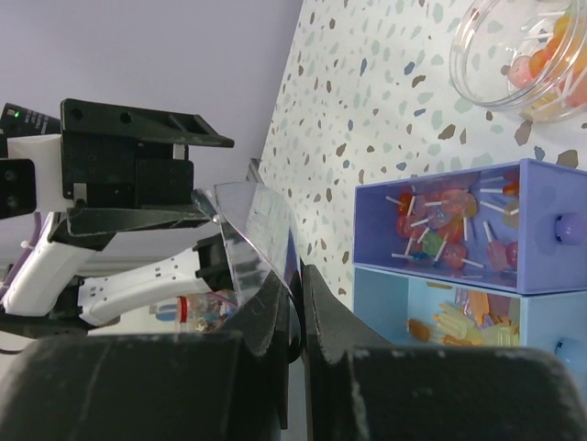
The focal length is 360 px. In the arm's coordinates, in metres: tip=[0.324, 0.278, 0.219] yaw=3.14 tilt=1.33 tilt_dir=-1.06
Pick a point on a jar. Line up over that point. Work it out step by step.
Jar: pixel (518, 52)
Going straight down, the gripper lands at: (572, 270)
Offset right in the picture ≈ -0.019 m
Offset up in the picture ≈ 0.167 m
Picture right, in the arm's axes = (cos(yaw), sin(yaw)) = (cos(3.14), sin(3.14)) = (-1.000, 0.002)
Picture up, in the arm's axes = (-sin(yaw), cos(yaw)) = (-0.002, -1.000)
Move = offset right · picture right + offset up · picture up = -0.019 · (-1.000, 0.002) + 0.167 · (-0.002, -1.000) = (0.019, -0.167) m
Target = tip + move = (0.324, 0.278) + (0.019, -0.167) = (0.343, 0.111) m
Length of the move = √(0.019² + (-0.167)²) = 0.168 m
Lined up already (within 0.02 m)? 0.168 ≥ 0.02, so no
